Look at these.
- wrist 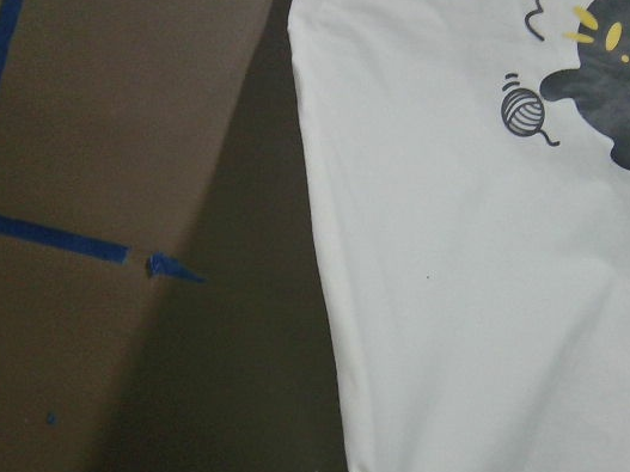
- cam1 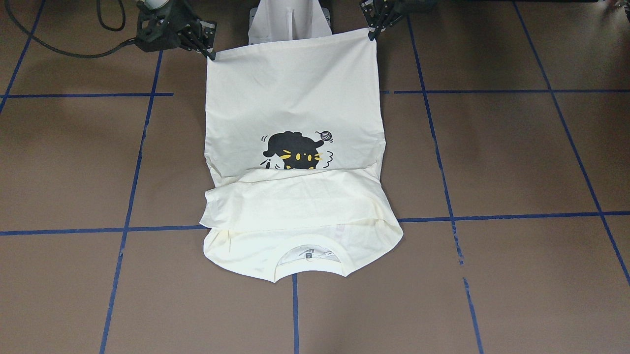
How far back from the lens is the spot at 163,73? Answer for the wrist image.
12.5 inches

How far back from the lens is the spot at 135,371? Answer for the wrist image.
12.6 inches

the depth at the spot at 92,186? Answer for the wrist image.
12.3 inches

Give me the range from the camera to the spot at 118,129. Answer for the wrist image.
12.4 inches

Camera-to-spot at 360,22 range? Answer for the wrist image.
12.8 inches

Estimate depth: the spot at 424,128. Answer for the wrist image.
12.4 inches

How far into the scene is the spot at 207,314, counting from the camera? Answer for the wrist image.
12.7 inches

